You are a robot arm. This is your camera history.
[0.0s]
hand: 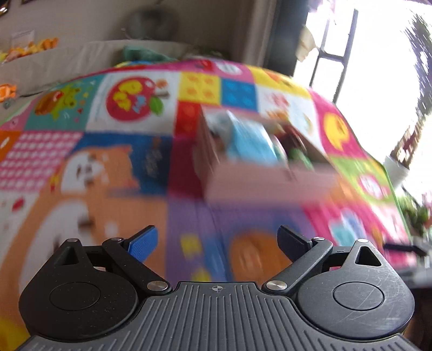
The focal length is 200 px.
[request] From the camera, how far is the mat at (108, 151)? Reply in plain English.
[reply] I'd estimate 12.1 inches.
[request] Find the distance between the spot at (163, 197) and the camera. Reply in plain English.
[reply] That's 9.8 inches.
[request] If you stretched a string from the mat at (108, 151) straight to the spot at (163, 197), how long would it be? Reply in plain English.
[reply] About 5.9 inches, straight-line.
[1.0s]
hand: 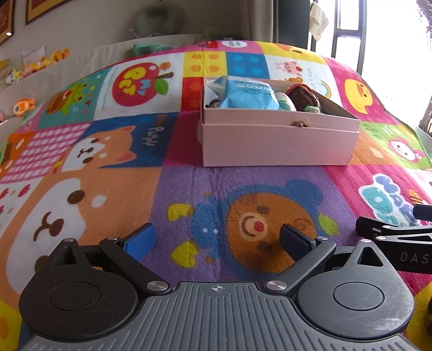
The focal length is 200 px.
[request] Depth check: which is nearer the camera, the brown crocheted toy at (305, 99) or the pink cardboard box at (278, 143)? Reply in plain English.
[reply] The pink cardboard box is closer.
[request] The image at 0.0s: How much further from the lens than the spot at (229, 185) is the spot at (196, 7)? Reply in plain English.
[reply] The gap is 26.7 inches.
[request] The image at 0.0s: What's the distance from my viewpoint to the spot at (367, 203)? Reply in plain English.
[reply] Close to 13.3 inches.
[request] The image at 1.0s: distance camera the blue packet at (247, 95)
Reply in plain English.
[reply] That's 7.8 inches.
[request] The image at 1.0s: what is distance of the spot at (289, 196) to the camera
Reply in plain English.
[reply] About 7.4 inches from the camera.
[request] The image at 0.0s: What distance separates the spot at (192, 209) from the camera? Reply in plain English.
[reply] 9.6 inches or so.
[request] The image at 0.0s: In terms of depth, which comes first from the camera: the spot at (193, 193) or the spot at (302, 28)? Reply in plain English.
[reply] The spot at (193, 193) is closer.
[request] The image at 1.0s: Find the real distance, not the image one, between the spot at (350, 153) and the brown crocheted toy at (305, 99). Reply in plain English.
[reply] approx 3.9 inches
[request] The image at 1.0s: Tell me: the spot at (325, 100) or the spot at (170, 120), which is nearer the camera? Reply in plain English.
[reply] Closer: the spot at (325, 100)
